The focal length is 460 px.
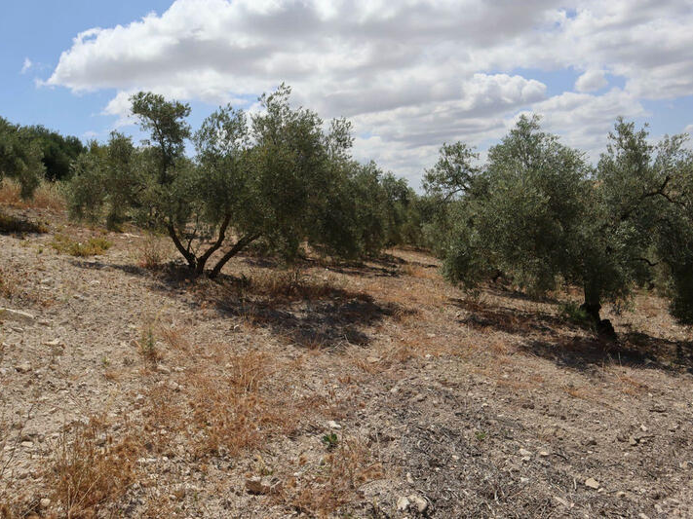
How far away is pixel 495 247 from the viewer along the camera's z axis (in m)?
11.8

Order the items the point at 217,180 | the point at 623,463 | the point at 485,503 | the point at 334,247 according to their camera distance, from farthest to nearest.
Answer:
the point at 334,247 > the point at 217,180 > the point at 623,463 > the point at 485,503

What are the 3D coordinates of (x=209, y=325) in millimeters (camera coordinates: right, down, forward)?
(-2881, 1386, 9560)

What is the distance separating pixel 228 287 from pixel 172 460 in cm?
837

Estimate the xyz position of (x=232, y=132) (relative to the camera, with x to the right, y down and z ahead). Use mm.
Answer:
(-3248, -3607, 12992)

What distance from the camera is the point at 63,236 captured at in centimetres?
1525

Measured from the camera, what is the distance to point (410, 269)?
2257 cm

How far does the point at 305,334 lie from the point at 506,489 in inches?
225

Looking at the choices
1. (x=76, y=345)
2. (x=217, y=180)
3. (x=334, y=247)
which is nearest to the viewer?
(x=76, y=345)

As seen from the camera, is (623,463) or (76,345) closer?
(623,463)

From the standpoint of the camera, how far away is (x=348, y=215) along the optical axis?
586 inches

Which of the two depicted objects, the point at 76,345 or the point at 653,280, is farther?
the point at 653,280

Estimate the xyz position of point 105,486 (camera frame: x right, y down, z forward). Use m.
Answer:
(-2.21, 2.08, 4.17)

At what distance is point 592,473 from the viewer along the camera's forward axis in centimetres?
555

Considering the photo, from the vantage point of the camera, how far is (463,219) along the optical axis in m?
13.5

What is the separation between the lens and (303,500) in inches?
175

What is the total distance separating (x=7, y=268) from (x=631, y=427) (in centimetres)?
1221

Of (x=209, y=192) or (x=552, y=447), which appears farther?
(x=209, y=192)

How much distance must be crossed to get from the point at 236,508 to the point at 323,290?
1012cm

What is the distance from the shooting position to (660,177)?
12.3m

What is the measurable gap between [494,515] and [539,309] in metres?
13.2

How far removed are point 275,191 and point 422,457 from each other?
849cm

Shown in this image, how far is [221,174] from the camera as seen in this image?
1189 centimetres
